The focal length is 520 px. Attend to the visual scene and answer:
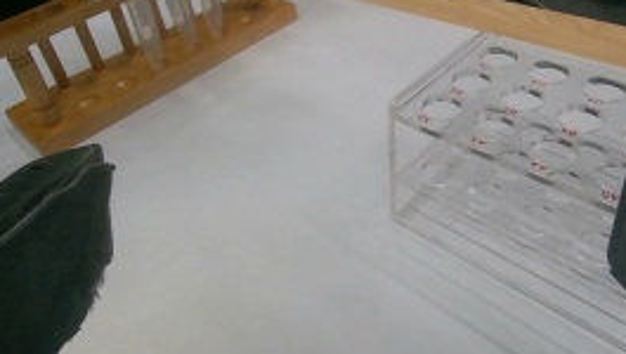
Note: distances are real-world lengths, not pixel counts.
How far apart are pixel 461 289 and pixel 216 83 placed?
0.242m

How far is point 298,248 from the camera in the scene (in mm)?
262

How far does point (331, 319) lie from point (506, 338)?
72 mm

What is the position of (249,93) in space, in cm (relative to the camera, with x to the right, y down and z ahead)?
(-4.7, -6.2, 37.2)

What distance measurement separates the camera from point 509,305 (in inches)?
8.84

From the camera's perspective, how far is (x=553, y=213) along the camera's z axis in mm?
229

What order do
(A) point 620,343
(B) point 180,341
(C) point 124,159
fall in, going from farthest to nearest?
(C) point 124,159 → (B) point 180,341 → (A) point 620,343

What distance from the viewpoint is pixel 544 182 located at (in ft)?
0.603

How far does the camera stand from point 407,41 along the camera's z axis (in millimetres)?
398

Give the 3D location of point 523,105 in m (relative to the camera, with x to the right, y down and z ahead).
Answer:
(0.088, -0.030, 0.214)

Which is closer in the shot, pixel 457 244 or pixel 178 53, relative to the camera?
pixel 457 244

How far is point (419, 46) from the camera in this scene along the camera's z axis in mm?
392

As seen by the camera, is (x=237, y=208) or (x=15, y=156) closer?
(x=237, y=208)

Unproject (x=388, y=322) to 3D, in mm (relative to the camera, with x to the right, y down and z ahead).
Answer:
(32, 62, 226)

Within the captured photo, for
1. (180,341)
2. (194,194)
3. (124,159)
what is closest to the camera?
(180,341)

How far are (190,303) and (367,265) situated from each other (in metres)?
0.085

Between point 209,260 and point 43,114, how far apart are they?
17.5cm

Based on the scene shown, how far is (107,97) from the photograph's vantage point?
0.364 m

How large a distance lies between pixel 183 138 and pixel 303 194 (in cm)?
10.3

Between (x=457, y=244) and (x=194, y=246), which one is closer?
(x=457, y=244)

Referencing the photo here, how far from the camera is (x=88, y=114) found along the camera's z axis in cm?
35.2

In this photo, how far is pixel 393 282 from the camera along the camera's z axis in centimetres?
24.0
